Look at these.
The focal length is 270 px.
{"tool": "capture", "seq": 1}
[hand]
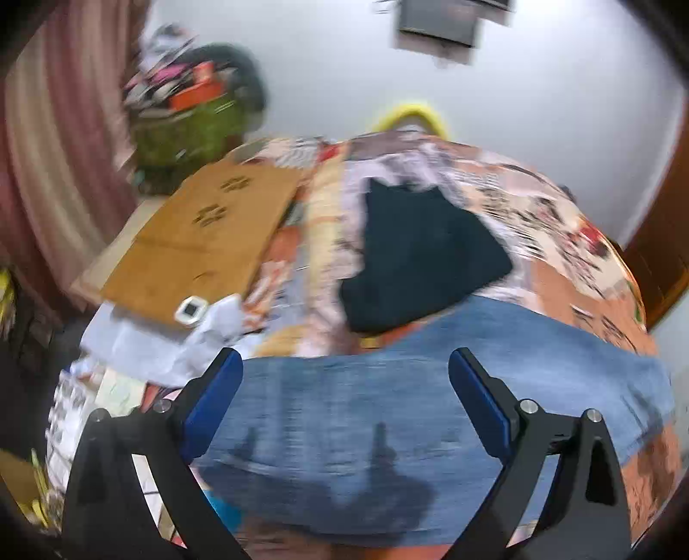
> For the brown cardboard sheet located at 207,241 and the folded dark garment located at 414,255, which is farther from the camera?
brown cardboard sheet
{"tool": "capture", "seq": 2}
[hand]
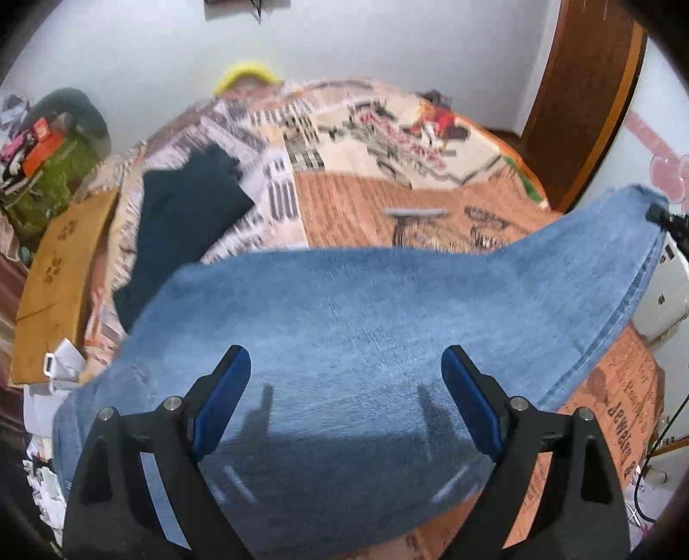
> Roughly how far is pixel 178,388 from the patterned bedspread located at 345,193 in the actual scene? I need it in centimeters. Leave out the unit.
26.1
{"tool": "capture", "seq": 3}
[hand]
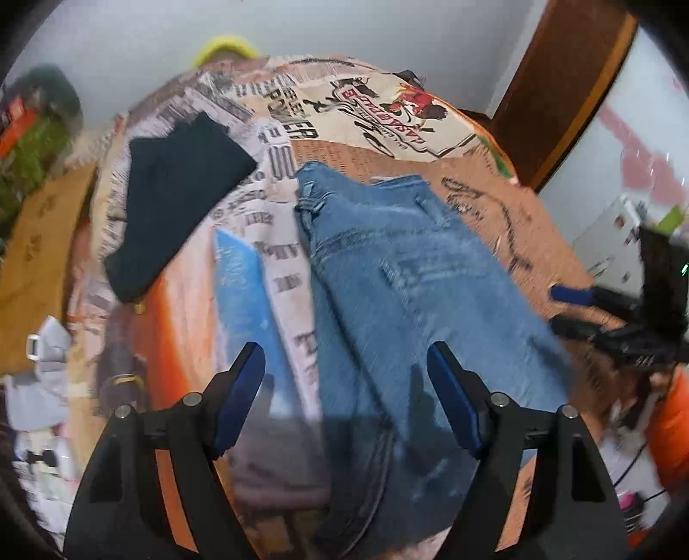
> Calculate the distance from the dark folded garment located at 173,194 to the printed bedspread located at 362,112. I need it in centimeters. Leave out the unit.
38.3
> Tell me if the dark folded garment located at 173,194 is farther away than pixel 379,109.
No.
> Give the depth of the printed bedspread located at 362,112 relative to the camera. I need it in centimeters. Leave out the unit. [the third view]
45.4
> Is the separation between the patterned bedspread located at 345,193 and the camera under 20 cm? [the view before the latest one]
No.
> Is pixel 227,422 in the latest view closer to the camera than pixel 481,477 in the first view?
Yes.
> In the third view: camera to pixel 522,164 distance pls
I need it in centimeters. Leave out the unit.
162.4
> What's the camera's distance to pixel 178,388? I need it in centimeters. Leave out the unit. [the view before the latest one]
14.7
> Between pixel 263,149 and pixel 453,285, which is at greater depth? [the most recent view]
pixel 263,149
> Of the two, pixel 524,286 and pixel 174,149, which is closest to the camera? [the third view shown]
pixel 524,286
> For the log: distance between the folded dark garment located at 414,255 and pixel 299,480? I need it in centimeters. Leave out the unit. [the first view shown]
33.2
